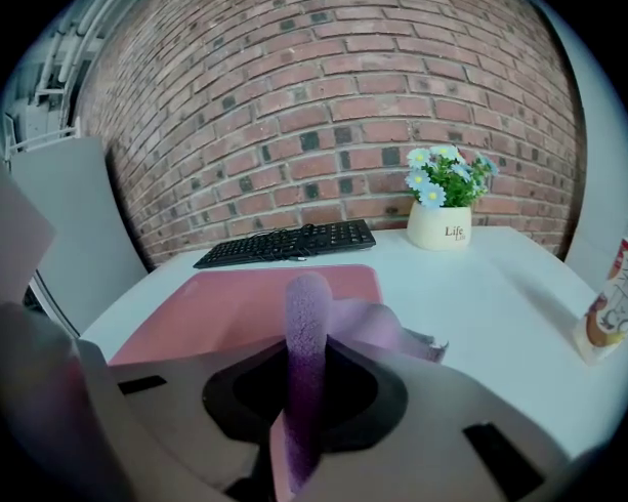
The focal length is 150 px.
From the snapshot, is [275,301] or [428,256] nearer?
[275,301]

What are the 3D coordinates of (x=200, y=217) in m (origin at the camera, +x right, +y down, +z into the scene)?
(-0.393, -0.120, 0.459)

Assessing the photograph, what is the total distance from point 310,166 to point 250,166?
0.528ft

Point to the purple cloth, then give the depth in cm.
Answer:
[303,339], 8.3 cm

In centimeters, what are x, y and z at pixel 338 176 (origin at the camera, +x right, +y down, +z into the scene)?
(5.9, -17.8, 35.0)

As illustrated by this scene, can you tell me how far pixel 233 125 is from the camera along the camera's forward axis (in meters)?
0.315

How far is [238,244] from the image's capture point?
0.391 meters

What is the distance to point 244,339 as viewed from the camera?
151 mm

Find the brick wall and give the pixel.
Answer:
(321, 102)

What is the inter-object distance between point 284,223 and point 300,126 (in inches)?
9.88

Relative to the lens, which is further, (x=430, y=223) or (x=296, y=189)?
(x=296, y=189)

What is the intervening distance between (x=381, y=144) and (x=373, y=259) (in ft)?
0.869

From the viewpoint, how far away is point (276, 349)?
0.077 m

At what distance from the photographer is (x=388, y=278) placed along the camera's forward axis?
0.671 feet

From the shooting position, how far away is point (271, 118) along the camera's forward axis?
0.991 feet

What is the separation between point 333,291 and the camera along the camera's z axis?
202 mm

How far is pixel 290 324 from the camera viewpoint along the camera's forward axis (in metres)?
0.089

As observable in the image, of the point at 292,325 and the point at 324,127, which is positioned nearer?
the point at 292,325

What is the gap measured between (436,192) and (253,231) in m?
0.450
